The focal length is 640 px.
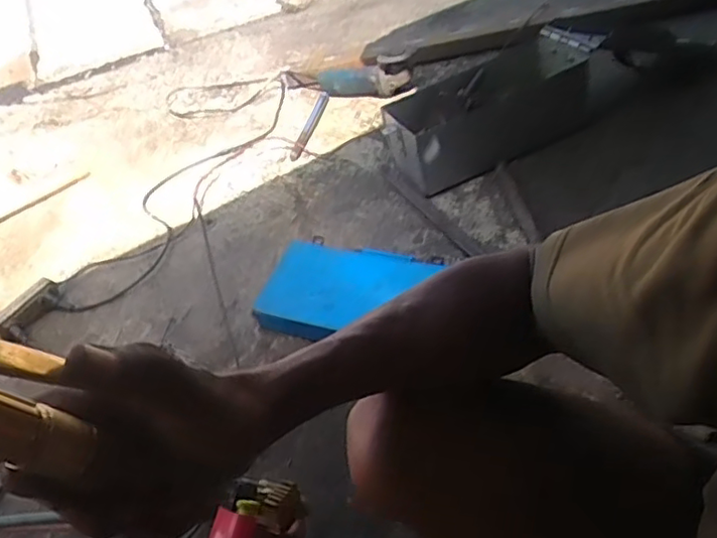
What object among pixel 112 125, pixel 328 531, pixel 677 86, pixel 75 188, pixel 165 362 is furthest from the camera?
pixel 112 125

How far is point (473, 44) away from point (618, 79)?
1.578 feet

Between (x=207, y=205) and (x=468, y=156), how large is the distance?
53.2 centimetres

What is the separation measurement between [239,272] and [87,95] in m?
1.200

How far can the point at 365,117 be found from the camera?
1372 mm

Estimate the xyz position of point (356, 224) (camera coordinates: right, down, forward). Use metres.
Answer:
(-0.003, -0.077, 1.102)

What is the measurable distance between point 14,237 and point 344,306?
33.93 inches

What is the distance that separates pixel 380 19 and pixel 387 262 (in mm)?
1125

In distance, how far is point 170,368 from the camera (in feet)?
0.899

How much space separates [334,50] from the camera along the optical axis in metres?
1.650

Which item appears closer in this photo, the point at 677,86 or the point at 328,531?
the point at 328,531

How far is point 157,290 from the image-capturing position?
109.7 centimetres

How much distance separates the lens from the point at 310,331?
930 mm

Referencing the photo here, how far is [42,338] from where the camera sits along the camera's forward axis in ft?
3.438

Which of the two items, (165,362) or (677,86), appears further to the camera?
(677,86)

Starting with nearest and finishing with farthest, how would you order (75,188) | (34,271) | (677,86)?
(677,86) < (34,271) < (75,188)

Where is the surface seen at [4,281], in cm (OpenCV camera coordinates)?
(-68.2, 2.4, 123.5)

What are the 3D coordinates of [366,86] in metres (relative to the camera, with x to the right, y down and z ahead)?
(0.017, -0.404, 1.418)

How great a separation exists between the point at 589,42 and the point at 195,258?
2.542ft

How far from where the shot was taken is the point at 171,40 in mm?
2206

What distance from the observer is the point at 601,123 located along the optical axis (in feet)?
3.563

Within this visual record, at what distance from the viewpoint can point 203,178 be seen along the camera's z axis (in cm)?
135.2
